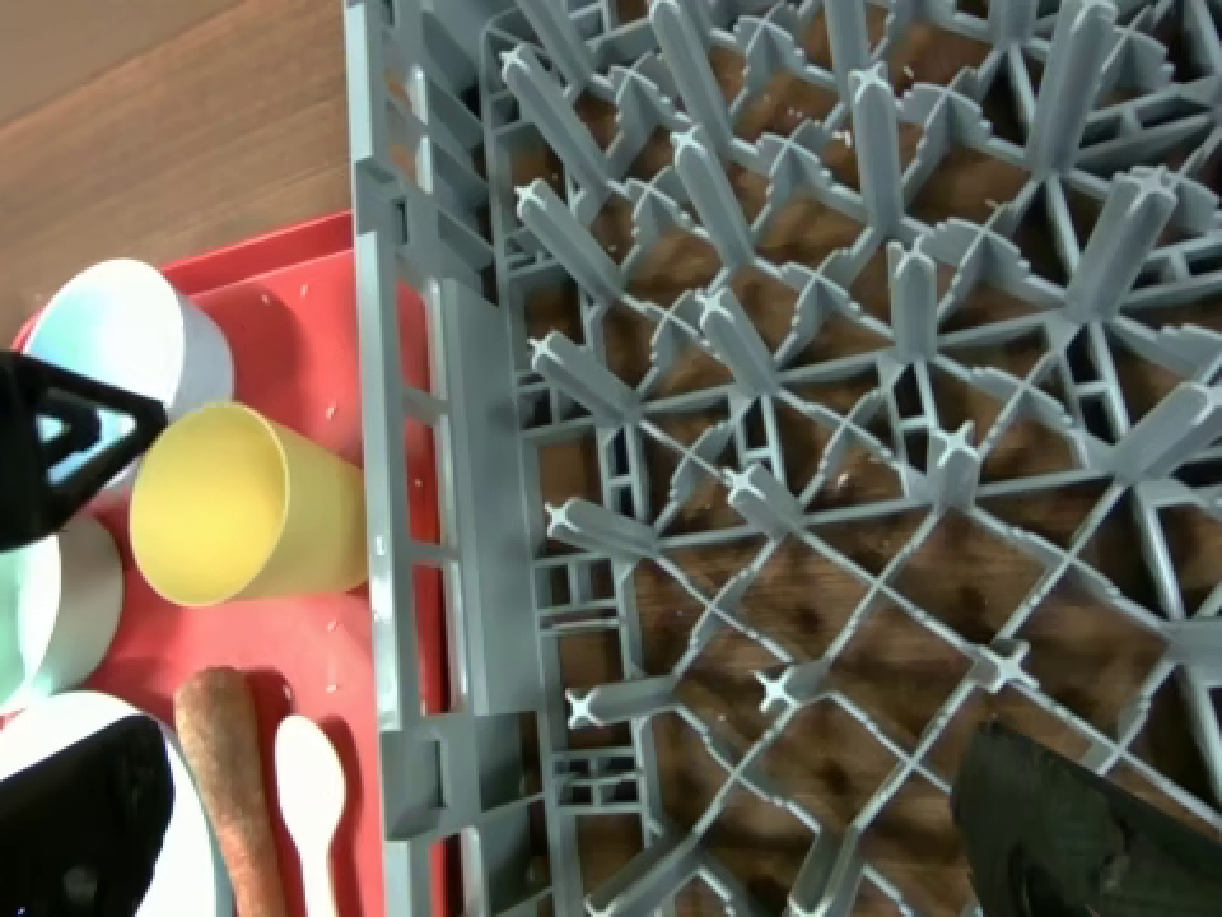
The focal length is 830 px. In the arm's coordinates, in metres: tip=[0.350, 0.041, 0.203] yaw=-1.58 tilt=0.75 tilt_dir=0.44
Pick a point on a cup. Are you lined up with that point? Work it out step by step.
Cup: at (250, 500)
Spot straight below the gripper: (793, 689)
Gap right in the image ~ -0.210 m
Gap up in the image ~ 0.073 m
Image right, in the arm's axes = (cos(yaw), sin(yaw)) = (cos(-1.58), sin(-1.58)) = (-0.009, -1.000)
Image up, in the arm's axes = (-sin(yaw), cos(yaw)) = (1.000, -0.009)
Move = gap right * image right + gap up * image up = -0.210 * (-0.009, -1.000) + 0.073 * (1.000, -0.009) = (0.075, 0.209) m
Target = tip + move = (0.350, 0.041) + (0.075, 0.209) = (0.425, 0.250) m
Distance to move = sqrt(0.075**2 + 0.209**2) = 0.222 m
Lined up (within 0.02 m)? 0.222 >= 0.02, so no
